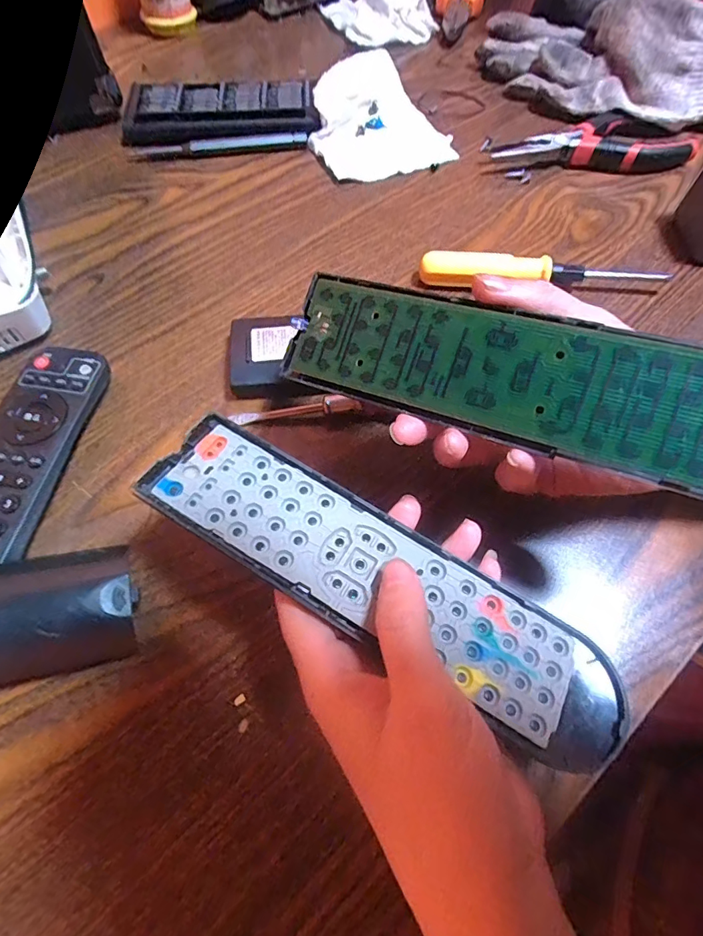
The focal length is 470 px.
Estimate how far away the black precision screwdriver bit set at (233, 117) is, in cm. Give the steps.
Opposite edges: (121, 121), (319, 117)
Real span parallel to the image plane ≈ 15.7 cm
Span in pixels = sqrt((319 - 121)^2 + (121 - 117)^2) = 198 px
Distance = focal length * real span / span in pixels = 470 * 15.7 / 198 = 37.3 cm
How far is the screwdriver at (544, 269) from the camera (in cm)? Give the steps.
Opposite edges: (418, 267), (672, 279)
Real span parallel to the image plane ≈ 16.6 cm
Span in pixels = sqrt((672 - 418)^2 + (279 - 267)^2) = 254 px
Distance = focal length * real span / span in pixels = 470 * 16.6 / 254 = 30.7 cm
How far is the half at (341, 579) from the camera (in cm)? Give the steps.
Opposite edges: (180, 449), (624, 739)
Real span parallel to the image plane ≈ 20.5 cm
Span in pixels = sqrt((624 - 180)^2 + (739 - 449)^2) = 530 px
Distance = focal length * real span / span in pixels = 470 * 20.5 / 530 = 18.2 cm
